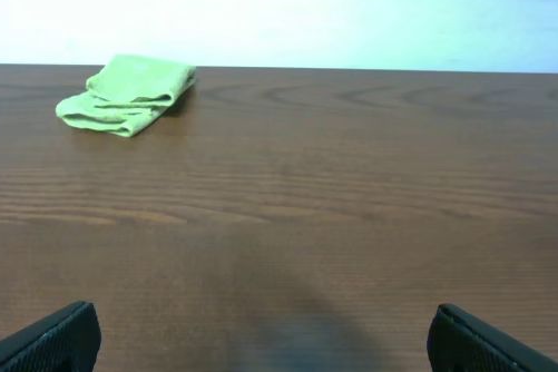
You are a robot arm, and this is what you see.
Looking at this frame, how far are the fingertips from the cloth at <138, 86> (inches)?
The fingertips are 16.7 inches from the cloth at <138, 86>.
